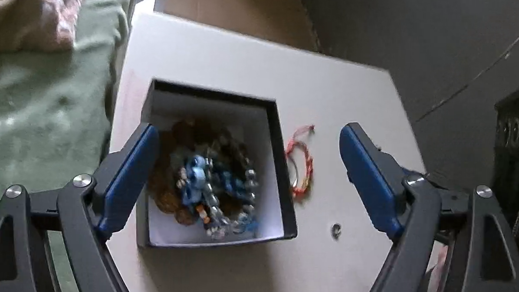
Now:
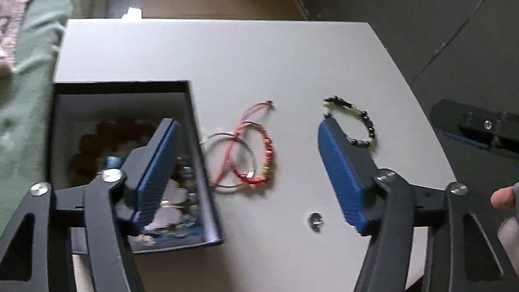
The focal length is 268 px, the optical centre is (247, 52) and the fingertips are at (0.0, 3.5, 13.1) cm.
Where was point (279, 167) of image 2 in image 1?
[314, 182]
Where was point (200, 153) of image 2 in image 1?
[281, 163]
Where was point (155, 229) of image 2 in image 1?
[223, 224]
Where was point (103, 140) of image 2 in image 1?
[178, 138]
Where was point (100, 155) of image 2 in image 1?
[173, 152]
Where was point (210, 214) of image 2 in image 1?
[276, 213]
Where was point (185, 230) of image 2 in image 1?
[242, 226]
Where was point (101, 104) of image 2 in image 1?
[184, 105]
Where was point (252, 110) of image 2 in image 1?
[299, 132]
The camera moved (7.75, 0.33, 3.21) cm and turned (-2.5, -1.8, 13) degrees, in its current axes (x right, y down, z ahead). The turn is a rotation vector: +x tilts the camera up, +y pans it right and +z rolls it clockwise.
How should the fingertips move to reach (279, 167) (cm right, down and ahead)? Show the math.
Same point in image 1: (314, 182)
Lens distortion: too large to triangulate
Depth ≈ 22.0 cm
Right of the camera ≈ 2.9 cm
Down from the camera ≈ 10.1 cm
From the fingertips = (right, down, depth) − fingertips = (2.9, 10.1, 22.0) − (0.0, 3.5, 13.1) = (2.9, 6.6, 8.9) cm
Between the fingers? no
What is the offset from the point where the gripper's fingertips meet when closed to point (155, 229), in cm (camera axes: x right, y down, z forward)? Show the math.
Same point in image 1: (223, 224)
Lens distortion: too large to triangulate
Depth ≈ 13.5 cm
Right of the camera ≈ -5.8 cm
Down from the camera ≈ 11.2 cm
From the fingertips = (right, down, depth) − fingertips = (-5.8, 11.2, 13.5) − (0.0, 3.5, 13.1) = (-5.8, 7.7, 0.4) cm
Between the fingers? no
